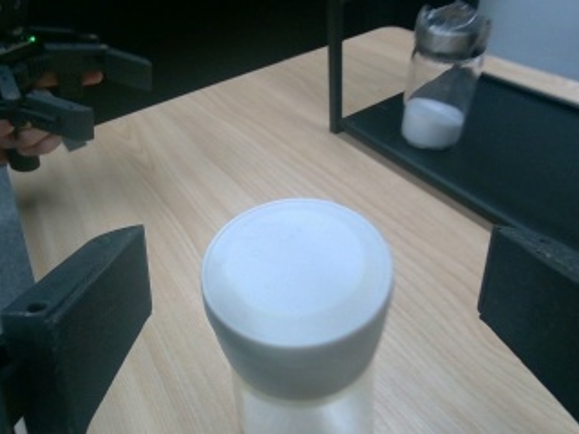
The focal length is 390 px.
**Question:** Tell me how far into the scene point (313, 160) sits, measured from the camera. Answer in a sentence.
**Answer:** The distance between the camera and point (313, 160) comes out to 42 centimeters.

**Question:** Say the depth of point (411, 405). Answer in a sentence.
**Answer:** The depth at point (411, 405) is 23 centimeters.

**Question:** Depth to point (37, 340), please. Answer in a sentence.
**Answer:** The range from the camera to point (37, 340) is 6 centimeters.

**Question:** What's the camera depth reading for point (572, 188)? Answer in a sentence.
**Answer:** From the look of it, point (572, 188) is 34 centimeters from the camera.

**Question:** For this image, determine the depth of point (435, 322). Answer in a sentence.
**Answer:** Relative to the camera, point (435, 322) sits at a depth of 27 centimeters.

**Question:** Camera-to-point (467, 384) range? Answer in a sentence.
**Answer:** Relative to the camera, point (467, 384) sits at a depth of 23 centimeters.

